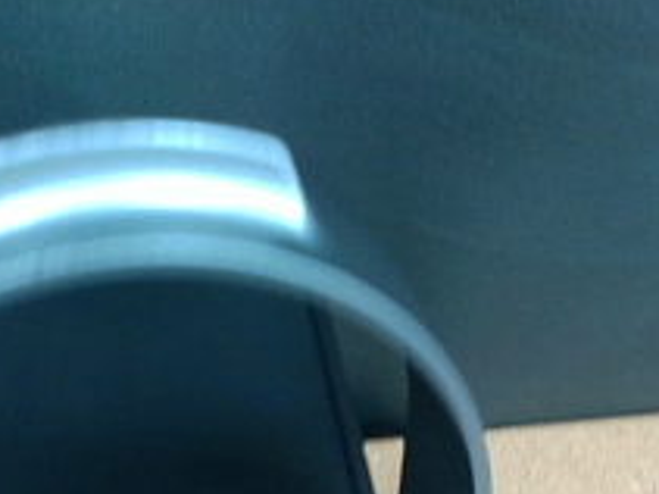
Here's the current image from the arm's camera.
Estimate, in the real 3D scene, the distance from the point at <251, 89> to the point at <123, 461>. Measure in metres. Digits only. 0.204
Need to know the nearer one: the point at <123, 461> or the point at <554, 232>. point at <123, 461>
What is the distance between the camera and the point at <213, 132> (metres)? Digits only. 0.141
Not the pixel distance, the real one: how far is the point at <213, 132> from the point at <641, 351> (metres)? Digits only. 0.481
what is distance of the point at <251, 89> to the camera
Measure in metres. Digits only. 0.403
How far does the camera sit from the point at <151, 392> (metres)? Digits only. 0.255
